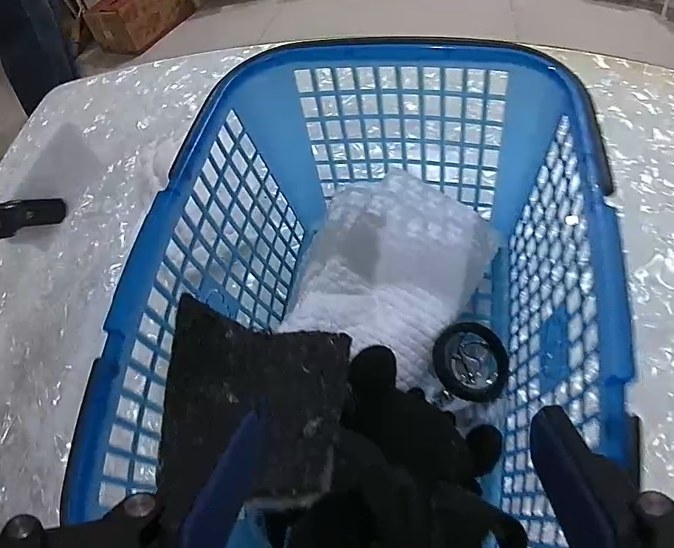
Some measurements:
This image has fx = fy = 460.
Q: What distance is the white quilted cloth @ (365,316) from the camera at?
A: Estimated at 242 mm.
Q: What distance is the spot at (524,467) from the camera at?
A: Estimated at 187 mm.
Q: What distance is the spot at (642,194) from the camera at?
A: Estimated at 293 mm.
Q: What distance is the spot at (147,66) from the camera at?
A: Estimated at 513 mm.
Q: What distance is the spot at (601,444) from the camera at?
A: Estimated at 111 mm.
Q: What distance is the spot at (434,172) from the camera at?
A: Estimated at 267 mm.
